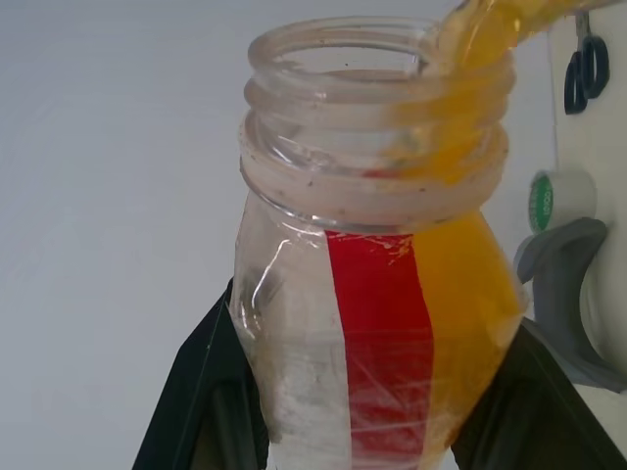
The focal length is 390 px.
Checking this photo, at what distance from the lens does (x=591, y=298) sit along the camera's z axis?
40.5 cm

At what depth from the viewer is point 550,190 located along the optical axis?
419 mm

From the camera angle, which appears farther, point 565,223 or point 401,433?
point 565,223

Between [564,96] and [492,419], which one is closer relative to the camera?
[492,419]

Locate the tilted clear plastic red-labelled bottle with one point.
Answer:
(377, 294)

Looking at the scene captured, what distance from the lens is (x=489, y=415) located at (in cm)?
6.7

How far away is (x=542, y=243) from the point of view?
1.296 feet

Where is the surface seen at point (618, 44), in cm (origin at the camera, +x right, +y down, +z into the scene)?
(30.7, -19.2, 38.1)

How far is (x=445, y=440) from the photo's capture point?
0.070 m

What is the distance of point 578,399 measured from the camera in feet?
0.204

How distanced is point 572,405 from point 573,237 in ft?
1.315

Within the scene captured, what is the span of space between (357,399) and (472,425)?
2.3cm

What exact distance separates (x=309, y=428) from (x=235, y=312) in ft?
0.081

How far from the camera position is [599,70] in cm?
40.2

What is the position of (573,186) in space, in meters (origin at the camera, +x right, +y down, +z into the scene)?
(0.282, -0.053, 0.410)

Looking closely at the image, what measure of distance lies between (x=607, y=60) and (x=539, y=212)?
0.553 ft

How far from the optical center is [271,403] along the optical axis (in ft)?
0.226
